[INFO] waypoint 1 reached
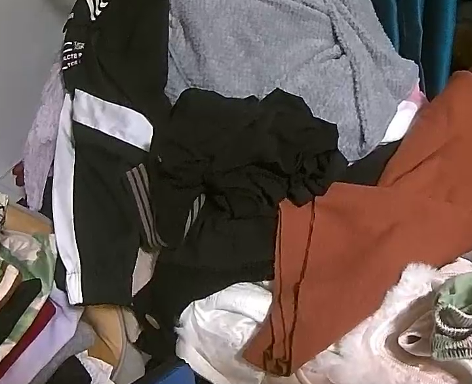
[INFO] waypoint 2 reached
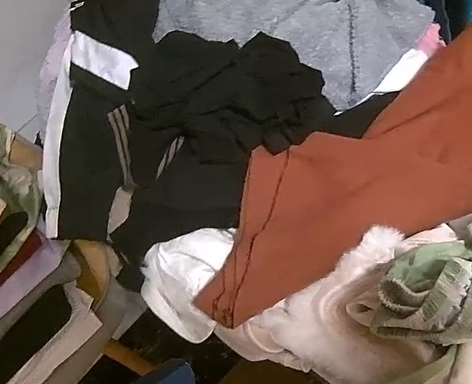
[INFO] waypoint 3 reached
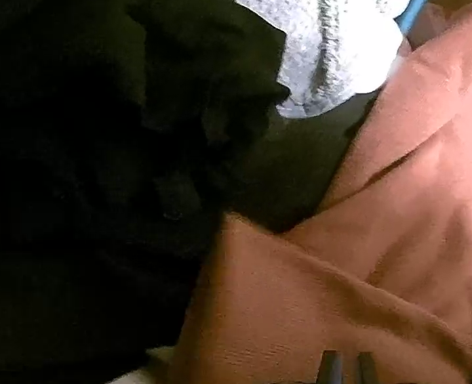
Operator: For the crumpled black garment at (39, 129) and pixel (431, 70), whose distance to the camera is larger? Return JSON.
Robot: {"answer": "pixel (431, 70)"}
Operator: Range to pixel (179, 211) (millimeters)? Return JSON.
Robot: {"answer_mm": 228}
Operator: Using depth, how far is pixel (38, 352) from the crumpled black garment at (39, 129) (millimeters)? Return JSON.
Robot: {"answer_mm": 93}
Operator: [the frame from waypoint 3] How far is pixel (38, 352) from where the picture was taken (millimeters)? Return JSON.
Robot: {"answer_mm": 195}
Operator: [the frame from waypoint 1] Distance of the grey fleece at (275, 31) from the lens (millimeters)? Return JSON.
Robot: {"answer_mm": 588}
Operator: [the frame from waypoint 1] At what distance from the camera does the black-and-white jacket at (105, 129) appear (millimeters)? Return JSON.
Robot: {"answer_mm": 561}
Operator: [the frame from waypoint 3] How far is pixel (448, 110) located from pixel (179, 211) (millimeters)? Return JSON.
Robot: {"answer_mm": 211}
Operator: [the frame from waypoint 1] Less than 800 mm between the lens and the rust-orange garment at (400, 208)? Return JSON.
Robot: {"answer": true}
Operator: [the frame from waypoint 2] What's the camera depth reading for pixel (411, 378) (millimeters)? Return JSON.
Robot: {"answer_mm": 363}
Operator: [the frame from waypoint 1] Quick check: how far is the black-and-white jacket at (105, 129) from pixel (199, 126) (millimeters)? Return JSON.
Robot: {"answer_mm": 119}
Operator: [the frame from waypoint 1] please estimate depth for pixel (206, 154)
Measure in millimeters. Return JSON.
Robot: {"answer_mm": 519}
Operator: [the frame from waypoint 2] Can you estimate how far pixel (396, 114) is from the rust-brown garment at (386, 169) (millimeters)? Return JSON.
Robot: {"answer_mm": 74}
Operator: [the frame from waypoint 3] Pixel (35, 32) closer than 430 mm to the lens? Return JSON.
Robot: {"answer": true}
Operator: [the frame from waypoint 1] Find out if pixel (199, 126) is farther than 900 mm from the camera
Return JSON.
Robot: {"answer": false}
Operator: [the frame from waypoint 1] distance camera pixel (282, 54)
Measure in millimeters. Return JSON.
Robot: {"answer_mm": 589}
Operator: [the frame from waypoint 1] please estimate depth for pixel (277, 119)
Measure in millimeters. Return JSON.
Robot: {"answer_mm": 536}
